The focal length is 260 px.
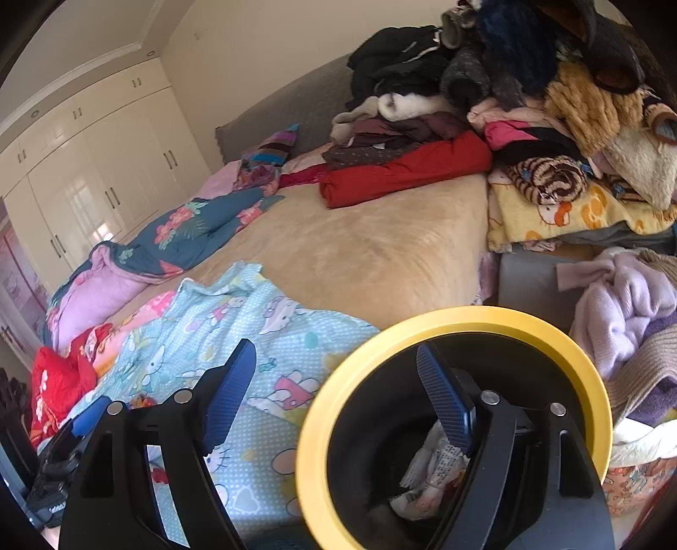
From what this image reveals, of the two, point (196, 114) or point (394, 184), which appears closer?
point (394, 184)

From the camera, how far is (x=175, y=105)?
2132 millimetres

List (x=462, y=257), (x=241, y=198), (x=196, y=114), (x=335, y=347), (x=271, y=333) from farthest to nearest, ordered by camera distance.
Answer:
(x=196, y=114) > (x=241, y=198) > (x=462, y=257) > (x=271, y=333) > (x=335, y=347)

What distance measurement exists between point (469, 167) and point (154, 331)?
2.899ft

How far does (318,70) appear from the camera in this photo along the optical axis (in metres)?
1.211

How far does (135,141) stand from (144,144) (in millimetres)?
119

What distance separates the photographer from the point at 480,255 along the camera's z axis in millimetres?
624

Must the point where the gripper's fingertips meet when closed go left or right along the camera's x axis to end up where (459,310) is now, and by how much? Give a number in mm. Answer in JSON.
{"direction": "right", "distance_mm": 125}

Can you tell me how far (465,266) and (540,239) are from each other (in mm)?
243

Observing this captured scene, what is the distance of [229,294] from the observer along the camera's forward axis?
1.695 ft

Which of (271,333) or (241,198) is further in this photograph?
(241,198)

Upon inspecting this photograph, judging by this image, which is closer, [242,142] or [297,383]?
[297,383]

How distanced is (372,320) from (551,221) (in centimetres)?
52.8

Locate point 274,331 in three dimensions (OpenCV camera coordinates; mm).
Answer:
(-91, 79, 365)

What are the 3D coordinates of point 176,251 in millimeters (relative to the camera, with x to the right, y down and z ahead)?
(-608, -100, 846)

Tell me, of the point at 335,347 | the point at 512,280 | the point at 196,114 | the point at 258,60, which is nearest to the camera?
the point at 335,347

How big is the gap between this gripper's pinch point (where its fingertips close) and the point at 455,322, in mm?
164

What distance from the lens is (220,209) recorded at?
37.62 inches

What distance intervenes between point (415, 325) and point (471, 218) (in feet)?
1.345

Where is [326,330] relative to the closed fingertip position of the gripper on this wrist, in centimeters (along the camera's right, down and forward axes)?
(-1.4, 3.0, 19.5)

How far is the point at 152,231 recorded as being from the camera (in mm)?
941

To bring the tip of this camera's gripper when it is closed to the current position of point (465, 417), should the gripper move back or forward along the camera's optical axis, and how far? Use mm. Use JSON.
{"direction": "back", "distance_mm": 62}

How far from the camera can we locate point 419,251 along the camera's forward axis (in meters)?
0.429

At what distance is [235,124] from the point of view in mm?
1774

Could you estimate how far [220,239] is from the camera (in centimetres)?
92.3

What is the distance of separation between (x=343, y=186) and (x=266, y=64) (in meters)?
1.615

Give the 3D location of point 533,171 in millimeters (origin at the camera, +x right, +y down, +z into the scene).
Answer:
(457, -246, 436)
